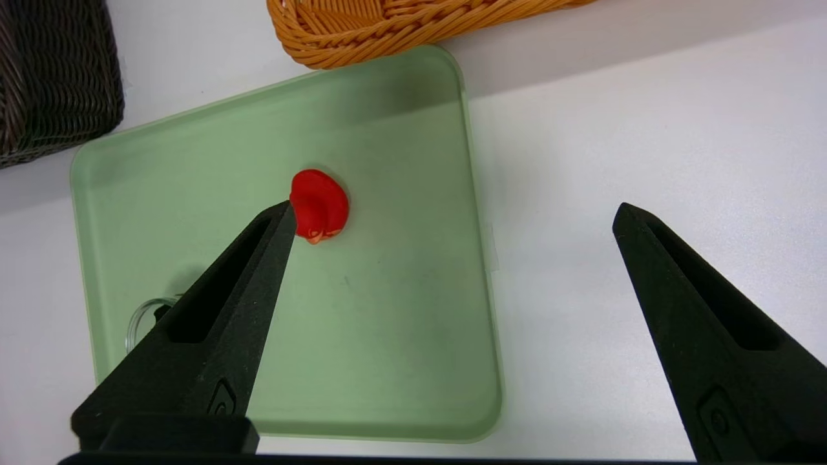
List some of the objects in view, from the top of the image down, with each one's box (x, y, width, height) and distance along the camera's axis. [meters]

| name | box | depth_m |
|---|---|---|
| dark brown wicker basket | [0, 0, 123, 169] | 0.330 |
| orange wicker basket | [267, 0, 328, 69] | 0.236 |
| green tray | [70, 47, 431, 395] | 0.309 |
| red plastic object | [289, 169, 60, 75] | 0.290 |

